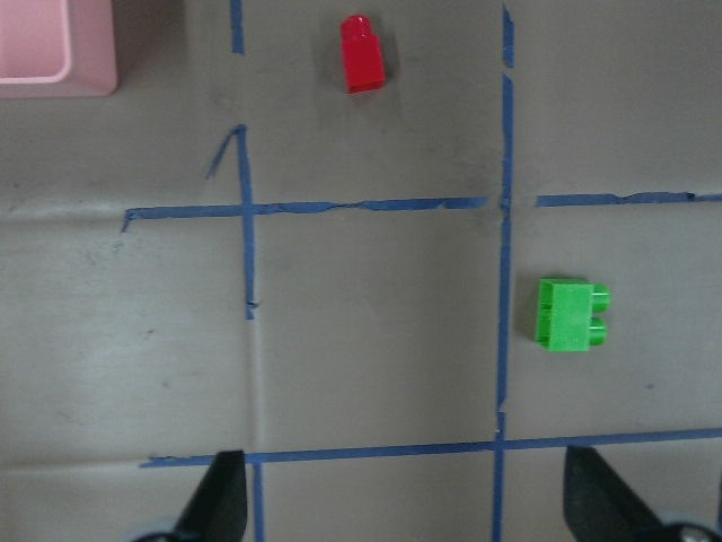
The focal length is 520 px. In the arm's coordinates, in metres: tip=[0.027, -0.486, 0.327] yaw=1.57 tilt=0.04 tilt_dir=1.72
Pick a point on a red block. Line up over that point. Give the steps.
Red block: at (364, 73)
Spot straight below the gripper: (363, 302)
Gap right in the image ≈ 0.002 m
Gap up in the image ≈ 0.198 m
Image right, in the arm's axes = (cos(yaw), sin(yaw)) = (cos(1.57), sin(1.57)) = (0.001, 1.000)
Image up, in the arm's axes = (-sin(yaw), cos(yaw)) = (-1.000, 0.001)
Move = gap right × image right + gap up × image up = 0.002 × (0.001, 1.000) + 0.198 × (-1.000, 0.001) = (-0.198, 0.002) m
Goal = tip + move = (0.027, -0.486) + (-0.198, 0.002) = (-0.171, -0.484) m
Length of the move = √((-0.198)² + 0.002²) = 0.198 m
Lined up before moving (within 0.02 m)? 0.198 ≥ 0.02, so no
